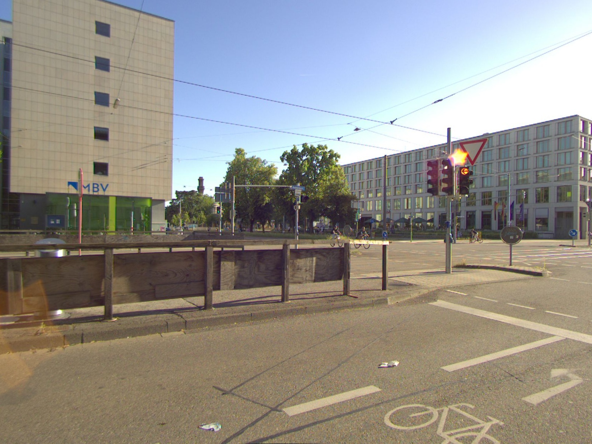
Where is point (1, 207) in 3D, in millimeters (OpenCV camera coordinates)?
(-34761, -1669, 41804)

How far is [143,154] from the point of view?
122 ft

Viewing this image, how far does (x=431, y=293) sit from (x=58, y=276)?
6.89 m

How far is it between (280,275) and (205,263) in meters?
1.43

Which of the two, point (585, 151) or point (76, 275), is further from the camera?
point (585, 151)

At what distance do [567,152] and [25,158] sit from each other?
8755cm

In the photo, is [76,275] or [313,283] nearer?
[76,275]

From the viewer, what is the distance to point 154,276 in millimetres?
5301

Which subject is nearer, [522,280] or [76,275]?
[76,275]

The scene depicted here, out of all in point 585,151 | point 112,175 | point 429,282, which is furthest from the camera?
point 585,151

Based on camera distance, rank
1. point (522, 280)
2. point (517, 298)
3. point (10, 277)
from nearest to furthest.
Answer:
1. point (10, 277)
2. point (517, 298)
3. point (522, 280)

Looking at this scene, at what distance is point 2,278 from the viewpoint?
4351 mm

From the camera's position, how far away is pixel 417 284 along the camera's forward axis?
885cm

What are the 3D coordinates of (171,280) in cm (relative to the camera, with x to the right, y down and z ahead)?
(-189, 86, 547)

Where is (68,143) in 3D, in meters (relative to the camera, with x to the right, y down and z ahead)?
(-21.51, -7.14, 33.66)

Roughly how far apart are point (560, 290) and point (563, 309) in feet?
7.21

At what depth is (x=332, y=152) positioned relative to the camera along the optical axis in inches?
2711

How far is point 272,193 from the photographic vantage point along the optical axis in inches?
2798

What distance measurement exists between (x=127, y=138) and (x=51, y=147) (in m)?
6.68

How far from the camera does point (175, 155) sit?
122 feet

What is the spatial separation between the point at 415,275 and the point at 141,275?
7.50 meters

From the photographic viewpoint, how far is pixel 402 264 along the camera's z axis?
555 inches

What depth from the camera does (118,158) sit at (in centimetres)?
3599
